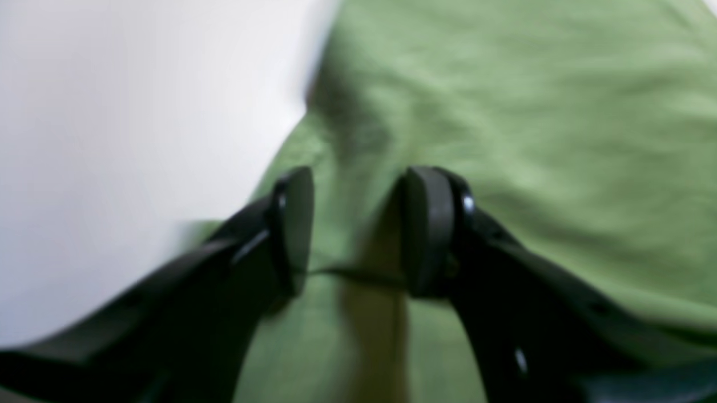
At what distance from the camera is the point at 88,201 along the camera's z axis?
0.357 ft

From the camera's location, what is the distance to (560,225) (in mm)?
144

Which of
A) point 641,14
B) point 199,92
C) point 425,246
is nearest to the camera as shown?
point 425,246

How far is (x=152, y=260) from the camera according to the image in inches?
4.29

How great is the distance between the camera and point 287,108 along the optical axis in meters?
0.132

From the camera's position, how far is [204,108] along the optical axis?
4.84 inches

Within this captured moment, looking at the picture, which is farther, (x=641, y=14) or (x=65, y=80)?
(x=641, y=14)

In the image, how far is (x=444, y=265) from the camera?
0.290 ft

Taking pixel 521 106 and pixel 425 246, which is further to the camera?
pixel 521 106

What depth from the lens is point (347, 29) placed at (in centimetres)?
15.1

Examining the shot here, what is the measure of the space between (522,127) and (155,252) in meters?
0.173

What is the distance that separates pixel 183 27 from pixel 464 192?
0.129 m

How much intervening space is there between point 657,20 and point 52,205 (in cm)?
35.6

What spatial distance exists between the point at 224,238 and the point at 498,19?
0.187 m

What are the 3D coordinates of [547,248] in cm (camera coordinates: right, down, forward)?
(8.8, 2.2, 14.3)

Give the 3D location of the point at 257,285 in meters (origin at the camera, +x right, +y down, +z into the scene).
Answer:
(-0.027, 0.023, 0.084)

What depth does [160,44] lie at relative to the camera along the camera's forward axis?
0.407 ft

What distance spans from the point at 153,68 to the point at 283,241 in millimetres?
93

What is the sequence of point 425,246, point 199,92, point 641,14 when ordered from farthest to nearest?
point 641,14 → point 199,92 → point 425,246

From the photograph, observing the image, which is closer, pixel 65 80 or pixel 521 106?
pixel 65 80

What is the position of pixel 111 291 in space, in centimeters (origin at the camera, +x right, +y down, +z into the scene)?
(-8.4, 3.1, 10.5)

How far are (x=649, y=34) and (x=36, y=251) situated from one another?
13.66 inches

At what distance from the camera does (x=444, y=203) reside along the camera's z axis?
0.283ft
